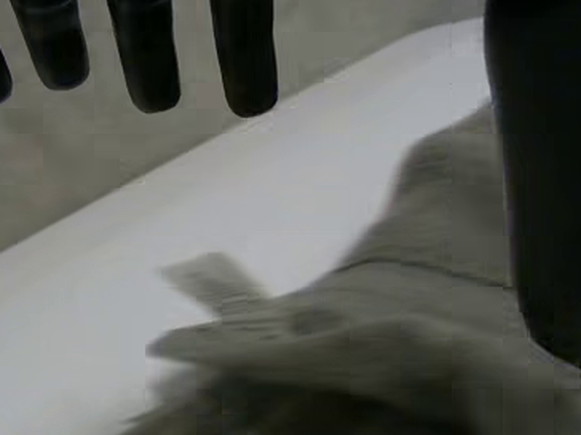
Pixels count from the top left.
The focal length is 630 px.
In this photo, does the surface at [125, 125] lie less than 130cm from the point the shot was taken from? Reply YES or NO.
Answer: YES
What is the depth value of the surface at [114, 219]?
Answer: 62.3cm
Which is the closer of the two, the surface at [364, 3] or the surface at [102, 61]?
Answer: The surface at [102, 61]
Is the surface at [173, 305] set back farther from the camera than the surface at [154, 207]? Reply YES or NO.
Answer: NO
